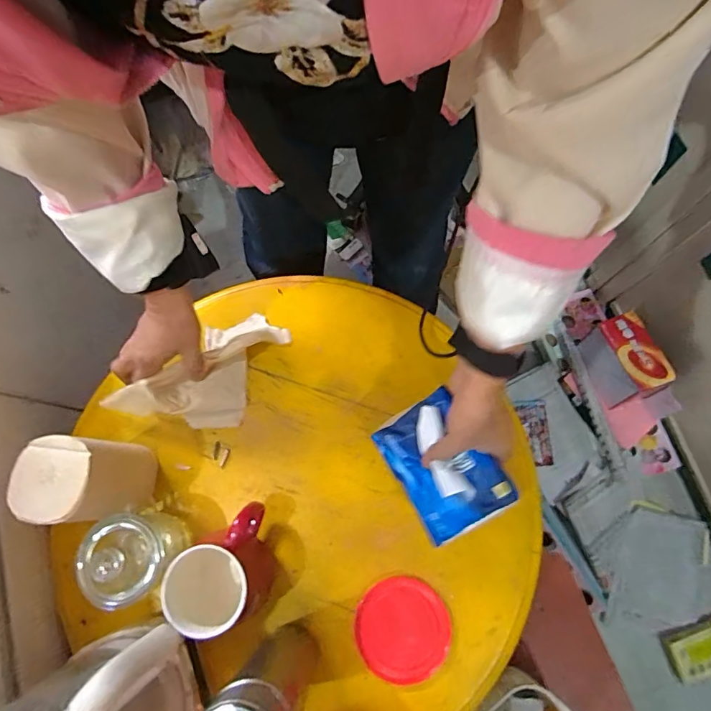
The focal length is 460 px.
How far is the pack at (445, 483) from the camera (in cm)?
46.6
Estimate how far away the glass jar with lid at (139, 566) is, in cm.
48.6
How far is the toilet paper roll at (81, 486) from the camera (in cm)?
48.7
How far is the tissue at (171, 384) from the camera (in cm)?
56.1
